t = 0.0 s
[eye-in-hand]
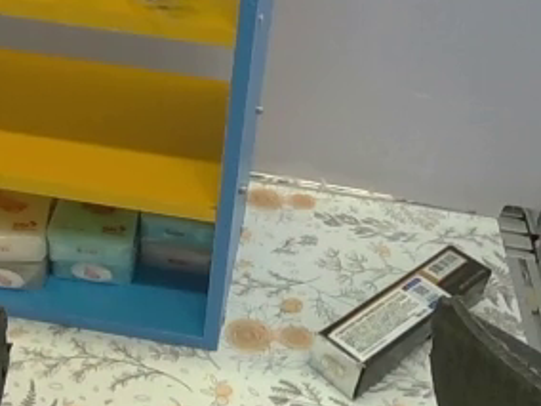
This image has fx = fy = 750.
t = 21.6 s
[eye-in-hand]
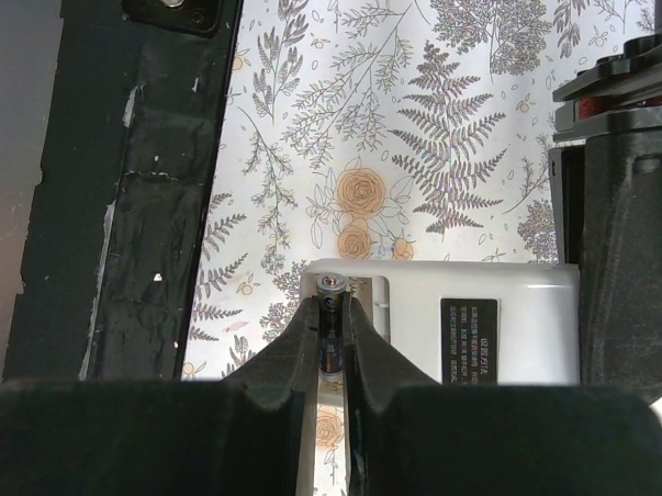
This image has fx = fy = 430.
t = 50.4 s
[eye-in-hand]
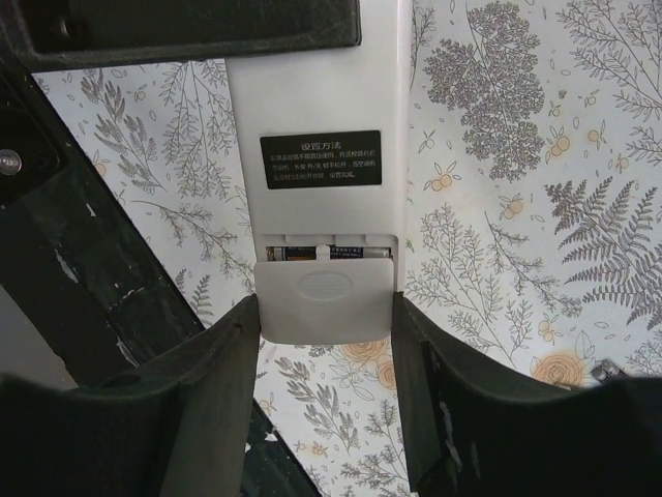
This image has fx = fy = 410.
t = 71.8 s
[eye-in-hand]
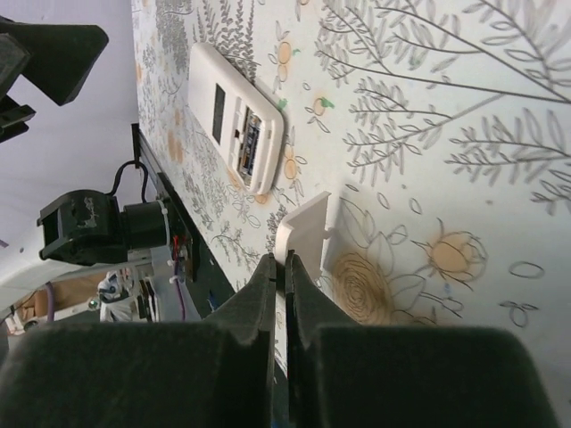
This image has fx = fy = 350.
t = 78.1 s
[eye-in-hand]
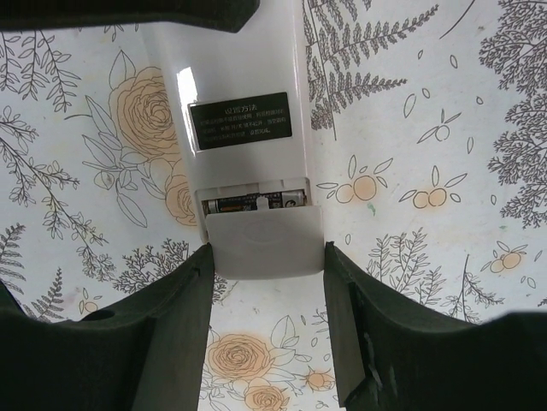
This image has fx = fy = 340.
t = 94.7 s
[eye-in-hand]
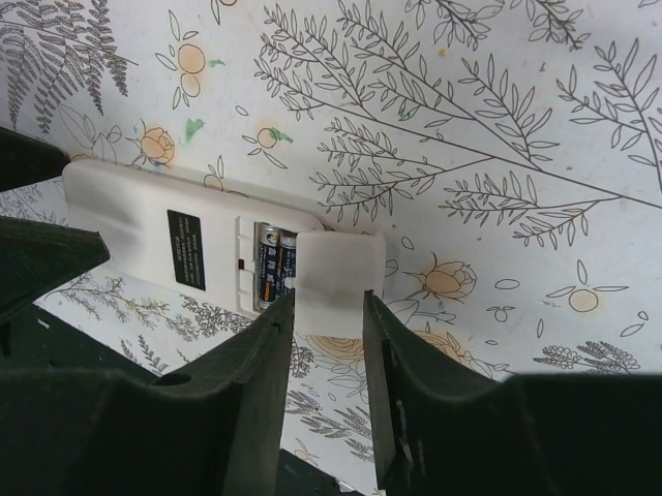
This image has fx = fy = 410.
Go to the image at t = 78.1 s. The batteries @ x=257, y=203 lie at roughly 14.2 cm from the camera.
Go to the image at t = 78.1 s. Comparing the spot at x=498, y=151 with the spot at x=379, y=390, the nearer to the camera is the spot at x=379, y=390.
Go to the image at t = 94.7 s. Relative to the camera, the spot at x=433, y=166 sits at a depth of 14.2 cm.
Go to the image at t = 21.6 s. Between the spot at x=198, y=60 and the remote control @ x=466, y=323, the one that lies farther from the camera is the spot at x=198, y=60.
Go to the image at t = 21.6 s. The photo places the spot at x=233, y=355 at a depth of 32.8 cm.
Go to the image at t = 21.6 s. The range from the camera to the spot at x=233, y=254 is 32.9 cm.
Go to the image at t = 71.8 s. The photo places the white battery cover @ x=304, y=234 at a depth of 14.5 cm.
